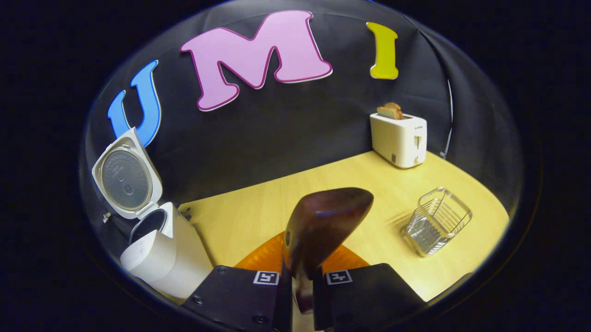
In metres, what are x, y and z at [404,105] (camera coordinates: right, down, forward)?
(0.442, -0.303, 0.437)

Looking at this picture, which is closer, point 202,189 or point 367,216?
point 367,216

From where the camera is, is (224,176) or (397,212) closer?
(397,212)

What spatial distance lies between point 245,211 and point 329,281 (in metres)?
0.416

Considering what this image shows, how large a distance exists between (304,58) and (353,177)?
0.414 meters

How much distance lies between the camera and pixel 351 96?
1.279 feet

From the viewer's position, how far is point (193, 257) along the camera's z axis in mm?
173

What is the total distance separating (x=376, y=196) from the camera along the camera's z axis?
0.342m

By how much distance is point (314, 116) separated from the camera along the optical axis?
0.411 meters

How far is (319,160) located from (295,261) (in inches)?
19.16

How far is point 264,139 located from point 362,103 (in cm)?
34.9

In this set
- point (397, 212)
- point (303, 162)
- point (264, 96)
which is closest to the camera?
point (397, 212)

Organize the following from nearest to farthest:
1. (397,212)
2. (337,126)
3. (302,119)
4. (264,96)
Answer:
(397,212), (264,96), (302,119), (337,126)

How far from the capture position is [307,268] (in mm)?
63

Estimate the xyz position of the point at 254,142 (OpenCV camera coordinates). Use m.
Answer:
(-0.124, -0.093, 0.416)

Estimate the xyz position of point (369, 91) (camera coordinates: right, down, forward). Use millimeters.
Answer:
(242, -298, 389)

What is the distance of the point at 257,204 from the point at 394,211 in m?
0.385

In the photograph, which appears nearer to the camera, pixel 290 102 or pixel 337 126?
pixel 290 102

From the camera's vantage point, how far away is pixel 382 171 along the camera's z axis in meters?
0.427

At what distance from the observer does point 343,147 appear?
523mm

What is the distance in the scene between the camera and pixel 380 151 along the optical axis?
490 millimetres

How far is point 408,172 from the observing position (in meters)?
0.373

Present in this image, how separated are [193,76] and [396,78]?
2.176 ft
